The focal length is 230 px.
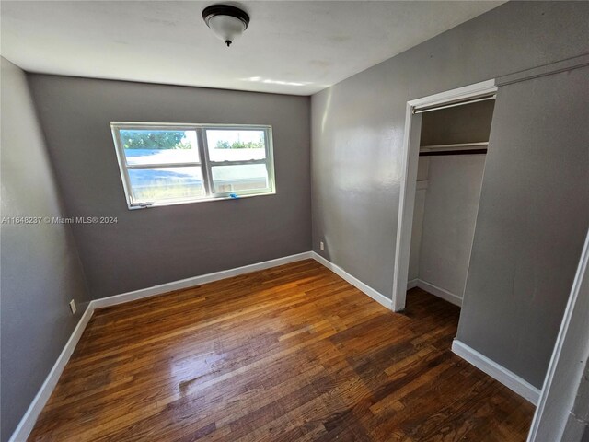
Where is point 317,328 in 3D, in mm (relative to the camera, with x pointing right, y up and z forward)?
(222, -1015, 2199)

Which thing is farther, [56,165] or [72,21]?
[56,165]

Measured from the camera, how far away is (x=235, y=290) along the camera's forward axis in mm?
2900

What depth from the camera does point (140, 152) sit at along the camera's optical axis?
2.55 m

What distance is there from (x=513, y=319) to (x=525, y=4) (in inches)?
71.3

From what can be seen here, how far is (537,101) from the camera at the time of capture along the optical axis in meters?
1.25

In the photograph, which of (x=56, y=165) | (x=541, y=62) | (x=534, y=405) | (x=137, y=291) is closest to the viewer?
(x=541, y=62)

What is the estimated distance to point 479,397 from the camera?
4.98 ft

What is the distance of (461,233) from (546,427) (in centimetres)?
186

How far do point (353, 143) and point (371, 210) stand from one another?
766 mm

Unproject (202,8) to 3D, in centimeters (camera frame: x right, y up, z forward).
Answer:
(-50, 116, 127)

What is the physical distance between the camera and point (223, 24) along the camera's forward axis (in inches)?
51.8

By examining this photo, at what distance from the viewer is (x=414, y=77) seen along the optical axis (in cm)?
185

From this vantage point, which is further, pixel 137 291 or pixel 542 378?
pixel 137 291

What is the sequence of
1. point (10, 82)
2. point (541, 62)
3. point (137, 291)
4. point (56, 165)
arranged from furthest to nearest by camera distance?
point (137, 291) > point (56, 165) > point (10, 82) > point (541, 62)

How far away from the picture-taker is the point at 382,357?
185cm

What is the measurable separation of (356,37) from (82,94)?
251cm

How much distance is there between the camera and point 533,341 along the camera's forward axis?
56.2 inches

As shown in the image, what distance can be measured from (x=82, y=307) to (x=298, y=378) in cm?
228

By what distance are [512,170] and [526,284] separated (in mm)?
692

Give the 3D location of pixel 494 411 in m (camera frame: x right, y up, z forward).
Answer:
(1.23, -1.17, 1.43)

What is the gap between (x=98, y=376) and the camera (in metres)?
1.78

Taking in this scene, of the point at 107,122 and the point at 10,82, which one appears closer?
the point at 10,82
